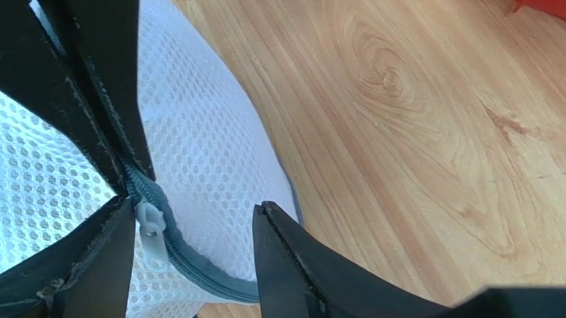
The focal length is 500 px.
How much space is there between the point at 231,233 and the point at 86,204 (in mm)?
48

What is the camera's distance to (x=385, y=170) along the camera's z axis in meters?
0.298

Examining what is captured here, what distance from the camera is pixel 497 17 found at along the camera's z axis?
30.7cm

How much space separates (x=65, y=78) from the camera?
0.322 ft

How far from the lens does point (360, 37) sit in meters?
0.310

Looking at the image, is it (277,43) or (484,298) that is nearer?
(484,298)

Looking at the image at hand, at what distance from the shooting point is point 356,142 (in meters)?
0.301

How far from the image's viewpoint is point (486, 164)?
11.62 inches

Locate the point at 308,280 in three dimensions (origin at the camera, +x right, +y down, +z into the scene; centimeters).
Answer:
(0.4, 2.0, 8.7)

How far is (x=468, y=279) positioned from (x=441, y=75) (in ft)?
0.370

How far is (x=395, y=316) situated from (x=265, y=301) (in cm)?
5.3

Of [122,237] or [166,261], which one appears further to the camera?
[166,261]

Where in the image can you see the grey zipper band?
(200,264)

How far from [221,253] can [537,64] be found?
0.227 metres

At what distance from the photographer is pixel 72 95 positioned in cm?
10.3

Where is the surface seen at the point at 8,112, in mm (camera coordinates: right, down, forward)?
(-85, -15, 144)

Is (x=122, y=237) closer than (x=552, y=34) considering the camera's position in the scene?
Yes

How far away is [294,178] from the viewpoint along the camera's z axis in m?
0.299
